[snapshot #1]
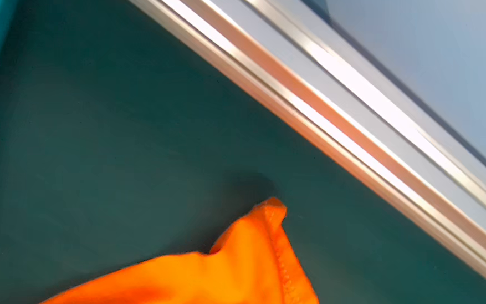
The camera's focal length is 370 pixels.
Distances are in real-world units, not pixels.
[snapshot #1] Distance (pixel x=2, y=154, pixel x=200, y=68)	0.120 m
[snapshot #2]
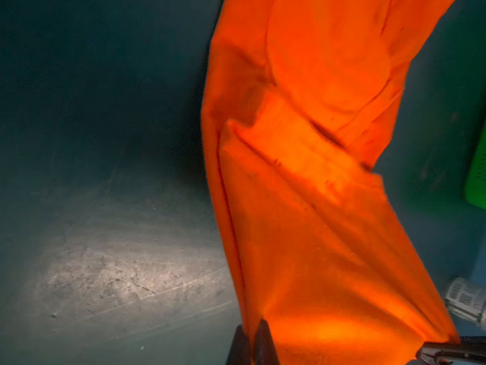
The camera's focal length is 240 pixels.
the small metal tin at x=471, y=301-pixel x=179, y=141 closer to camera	Pixel x=179, y=141
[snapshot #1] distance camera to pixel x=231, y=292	0.213 m
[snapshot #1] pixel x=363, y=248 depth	0.259 m
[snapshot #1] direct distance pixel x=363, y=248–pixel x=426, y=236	0.061 m
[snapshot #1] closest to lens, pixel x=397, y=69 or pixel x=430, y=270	Pixel x=397, y=69
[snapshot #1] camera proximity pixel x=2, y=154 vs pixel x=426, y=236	Pixel x=2, y=154
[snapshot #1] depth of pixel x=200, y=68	0.244 m
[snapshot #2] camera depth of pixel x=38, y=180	0.152 m
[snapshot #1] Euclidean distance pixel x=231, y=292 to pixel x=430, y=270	0.163 m
